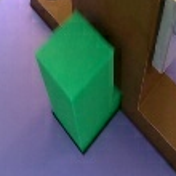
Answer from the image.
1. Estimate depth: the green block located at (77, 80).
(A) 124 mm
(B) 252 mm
A
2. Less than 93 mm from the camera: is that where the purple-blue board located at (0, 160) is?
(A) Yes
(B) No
B
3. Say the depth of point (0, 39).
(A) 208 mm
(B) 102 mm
A
